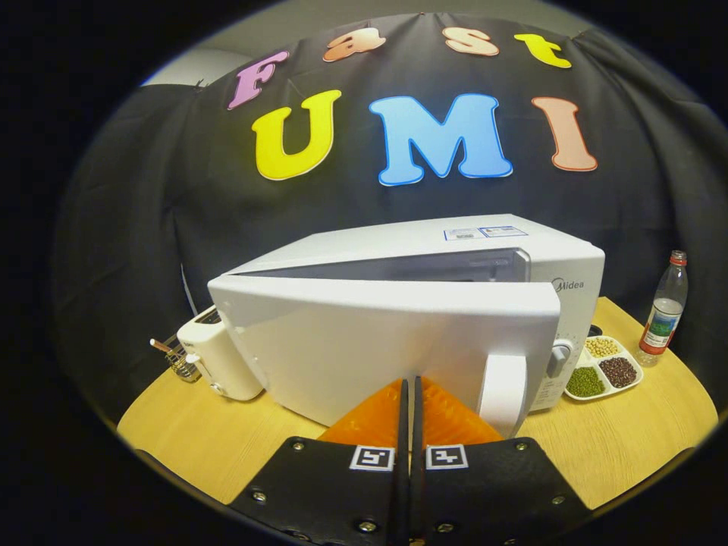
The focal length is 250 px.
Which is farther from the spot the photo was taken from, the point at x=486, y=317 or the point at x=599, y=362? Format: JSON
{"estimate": "point at x=599, y=362"}
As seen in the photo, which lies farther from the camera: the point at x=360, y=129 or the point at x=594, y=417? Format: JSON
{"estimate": "point at x=360, y=129"}
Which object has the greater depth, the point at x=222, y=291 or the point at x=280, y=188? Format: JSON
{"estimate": "point at x=280, y=188"}
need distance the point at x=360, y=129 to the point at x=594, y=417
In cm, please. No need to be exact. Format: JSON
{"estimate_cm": 81}
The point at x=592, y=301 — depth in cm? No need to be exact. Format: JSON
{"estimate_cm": 13}
